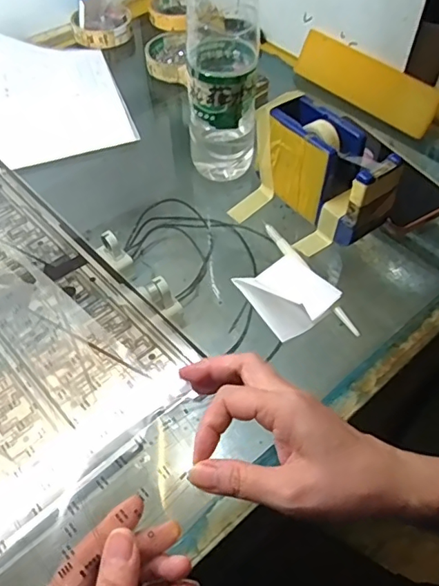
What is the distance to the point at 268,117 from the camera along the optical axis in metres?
0.46

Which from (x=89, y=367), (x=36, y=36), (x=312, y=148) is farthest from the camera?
(x=36, y=36)

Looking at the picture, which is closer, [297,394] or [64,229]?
[297,394]

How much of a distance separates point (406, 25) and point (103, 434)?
496 mm

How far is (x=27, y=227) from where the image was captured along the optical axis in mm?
484

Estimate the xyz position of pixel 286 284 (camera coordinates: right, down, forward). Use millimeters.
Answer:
(56, -7, 431)

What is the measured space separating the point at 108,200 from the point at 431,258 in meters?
0.48

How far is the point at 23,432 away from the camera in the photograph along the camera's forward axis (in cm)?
35.3

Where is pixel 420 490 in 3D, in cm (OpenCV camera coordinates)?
(10.6, 10.5, 26.8)

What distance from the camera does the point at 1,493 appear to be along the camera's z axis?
1.061 feet

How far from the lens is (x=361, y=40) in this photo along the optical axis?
23.13 inches

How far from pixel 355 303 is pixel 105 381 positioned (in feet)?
1.24

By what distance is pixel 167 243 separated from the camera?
69.4cm

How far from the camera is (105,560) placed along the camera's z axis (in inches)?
9.86

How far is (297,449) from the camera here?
27.5cm

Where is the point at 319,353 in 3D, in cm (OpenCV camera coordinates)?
(11.8, 7.3, 60.0)

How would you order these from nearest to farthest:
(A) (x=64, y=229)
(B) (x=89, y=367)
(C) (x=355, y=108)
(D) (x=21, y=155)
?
1. (B) (x=89, y=367)
2. (A) (x=64, y=229)
3. (D) (x=21, y=155)
4. (C) (x=355, y=108)

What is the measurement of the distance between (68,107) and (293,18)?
30.3cm

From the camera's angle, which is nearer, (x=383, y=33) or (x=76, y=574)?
(x=76, y=574)

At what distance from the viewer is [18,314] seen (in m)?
0.41

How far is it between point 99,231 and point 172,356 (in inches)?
15.08

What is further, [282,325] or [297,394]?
[282,325]

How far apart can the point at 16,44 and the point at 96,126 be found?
0.563ft
